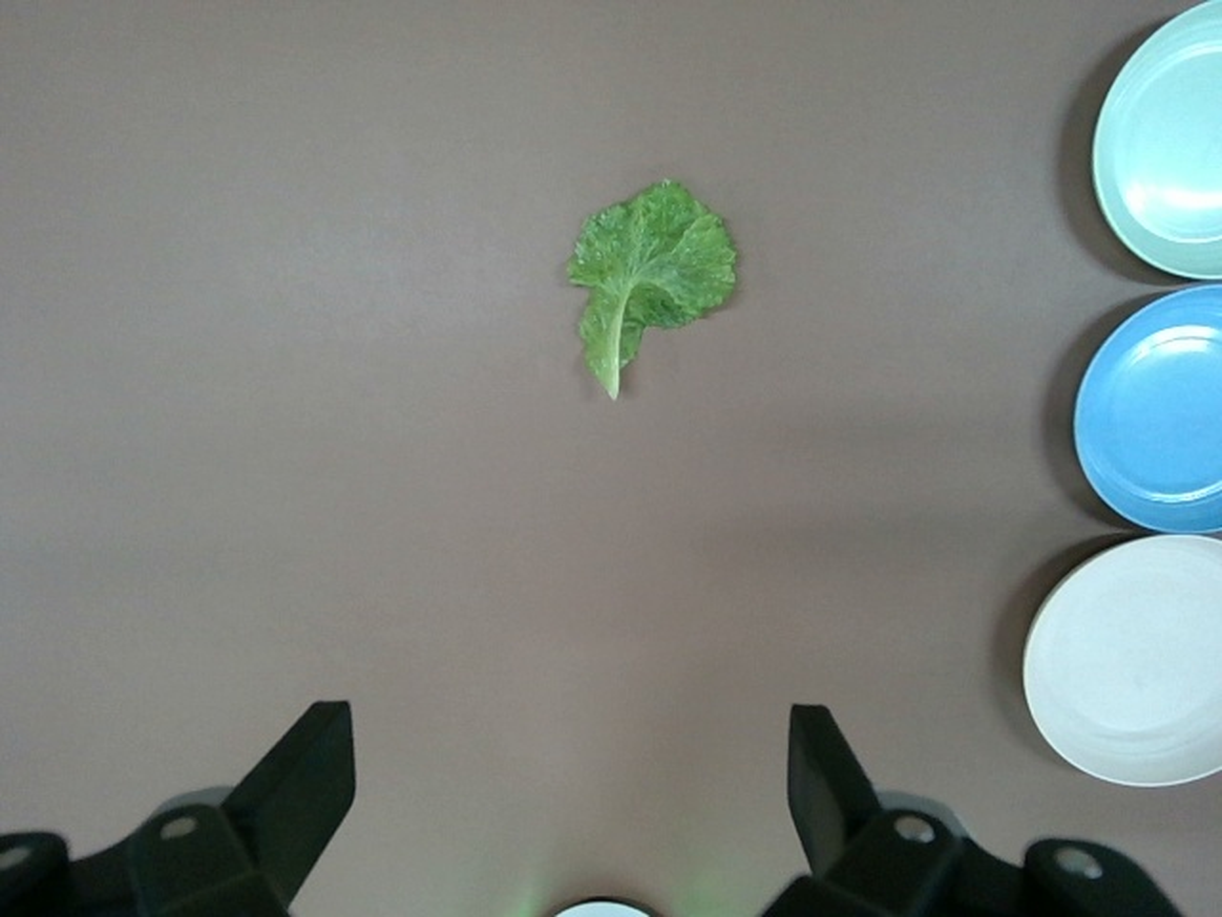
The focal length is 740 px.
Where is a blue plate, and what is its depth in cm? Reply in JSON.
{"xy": [1154, 405], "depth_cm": 59.0}
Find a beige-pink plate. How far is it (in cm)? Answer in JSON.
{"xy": [1131, 660], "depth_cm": 62.9}
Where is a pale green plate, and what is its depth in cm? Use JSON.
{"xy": [1165, 136], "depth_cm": 55.2}
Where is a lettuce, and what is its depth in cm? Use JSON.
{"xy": [659, 260], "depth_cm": 58.6}
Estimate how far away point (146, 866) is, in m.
0.097
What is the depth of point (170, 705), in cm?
68.4
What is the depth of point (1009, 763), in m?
0.661
